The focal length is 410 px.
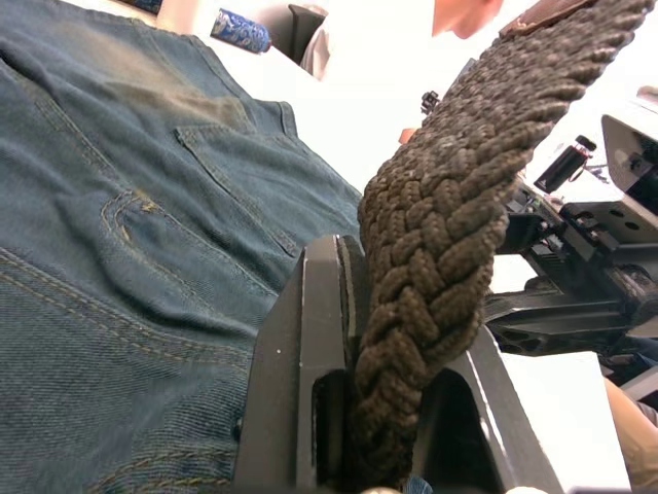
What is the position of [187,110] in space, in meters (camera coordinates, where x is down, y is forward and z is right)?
(-0.114, 0.343, -0.121)

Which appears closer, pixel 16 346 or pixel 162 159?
pixel 16 346

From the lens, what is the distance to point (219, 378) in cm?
16.9

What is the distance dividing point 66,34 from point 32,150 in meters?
0.19

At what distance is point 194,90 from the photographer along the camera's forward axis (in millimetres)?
403

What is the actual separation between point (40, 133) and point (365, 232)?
0.765ft

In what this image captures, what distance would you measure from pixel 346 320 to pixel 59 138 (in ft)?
0.78

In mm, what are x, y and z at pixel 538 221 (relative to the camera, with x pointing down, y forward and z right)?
(-11, 196, 103)

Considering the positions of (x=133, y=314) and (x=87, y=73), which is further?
(x=87, y=73)

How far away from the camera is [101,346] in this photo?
0.16m

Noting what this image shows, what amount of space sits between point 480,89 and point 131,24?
475mm

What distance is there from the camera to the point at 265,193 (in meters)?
0.32

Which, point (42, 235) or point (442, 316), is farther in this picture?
point (42, 235)

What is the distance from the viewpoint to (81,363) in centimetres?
14.7

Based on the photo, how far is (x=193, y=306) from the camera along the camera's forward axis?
191mm

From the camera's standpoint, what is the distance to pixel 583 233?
176 mm

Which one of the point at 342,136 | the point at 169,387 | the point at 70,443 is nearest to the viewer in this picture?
the point at 70,443

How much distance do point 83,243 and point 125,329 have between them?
52 millimetres

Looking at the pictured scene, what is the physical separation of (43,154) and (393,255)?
230 millimetres

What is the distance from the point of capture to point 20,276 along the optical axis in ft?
0.53

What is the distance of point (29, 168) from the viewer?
0.666ft

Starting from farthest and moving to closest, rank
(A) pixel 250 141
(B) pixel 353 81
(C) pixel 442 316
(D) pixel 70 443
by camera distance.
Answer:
(B) pixel 353 81, (A) pixel 250 141, (D) pixel 70 443, (C) pixel 442 316

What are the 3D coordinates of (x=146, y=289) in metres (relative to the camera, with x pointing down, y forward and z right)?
(0.021, 0.185, -0.085)
